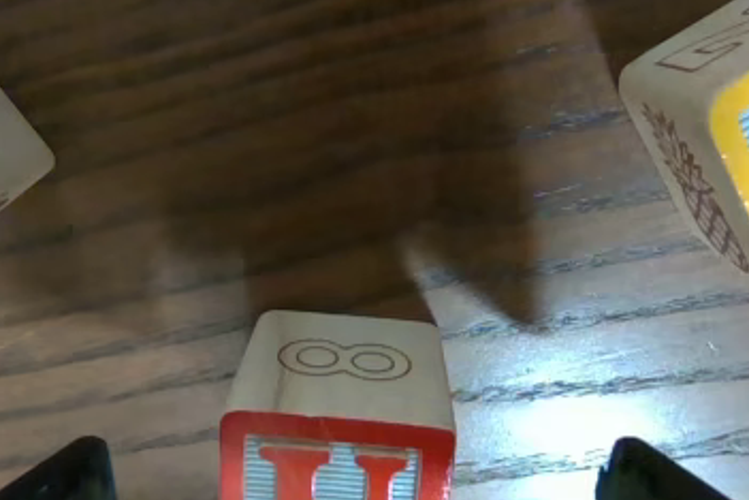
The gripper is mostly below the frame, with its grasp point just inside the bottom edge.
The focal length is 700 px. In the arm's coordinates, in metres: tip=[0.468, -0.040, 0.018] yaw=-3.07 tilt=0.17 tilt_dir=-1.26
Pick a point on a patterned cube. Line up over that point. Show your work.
Patterned cube: at (338, 424)
Spot straight below the gripper: (344, 478)
Gap right in the image ≈ 0.000 m
Gap up in the image ≈ 0.012 m
Image right, in the arm's axes = (cos(yaw), sin(yaw)) = (cos(-3.07), sin(-3.07)) = (-0.997, -0.072)
Image up, in the arm's axes = (-sin(yaw), cos(yaw)) = (0.072, -0.997)
Move = gap right * image right + gap up * image up = 0.000 * (-0.997, -0.072) + 0.012 * (0.072, -0.997) = (0.001, -0.012) m
New position = tip + move = (0.468, -0.040) + (0.001, -0.012) = (0.469, -0.052) m
Distance to move = sqrt(0.001^2 + (-0.012)^2) = 0.012 m
Already lined up (within 0.02 m)? 0.012 < 0.02, so yes
